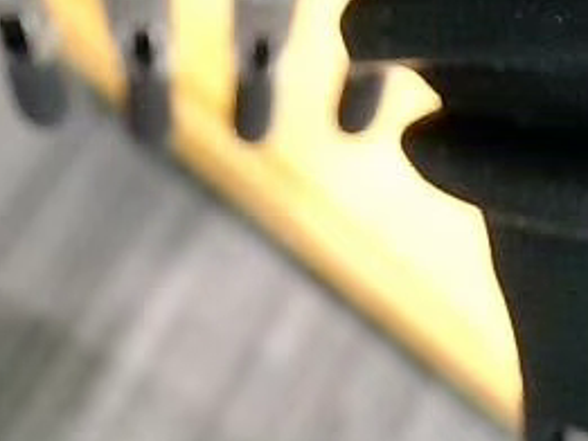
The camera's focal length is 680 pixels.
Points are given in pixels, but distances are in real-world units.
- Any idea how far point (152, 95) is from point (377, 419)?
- Straight line: 0.598 meters.
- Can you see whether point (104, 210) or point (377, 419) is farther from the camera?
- I'd go with point (377, 419).
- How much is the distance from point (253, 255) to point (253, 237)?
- It comes to 0.017 meters.
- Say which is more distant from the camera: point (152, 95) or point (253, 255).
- Point (253, 255) is deeper.
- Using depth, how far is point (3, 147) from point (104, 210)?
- My estimate is 0.099 meters.
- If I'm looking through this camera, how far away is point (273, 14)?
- 0.140 meters.
